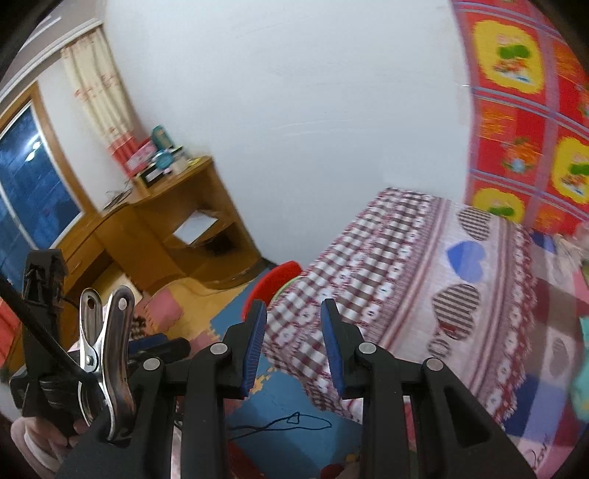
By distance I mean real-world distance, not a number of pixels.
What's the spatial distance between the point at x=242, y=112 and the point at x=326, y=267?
about 55.9 centimetres
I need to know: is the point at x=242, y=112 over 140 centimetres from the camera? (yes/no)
no
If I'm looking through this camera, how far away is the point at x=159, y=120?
about 109.2 centimetres
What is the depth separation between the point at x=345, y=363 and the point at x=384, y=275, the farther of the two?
about 23.1 centimetres
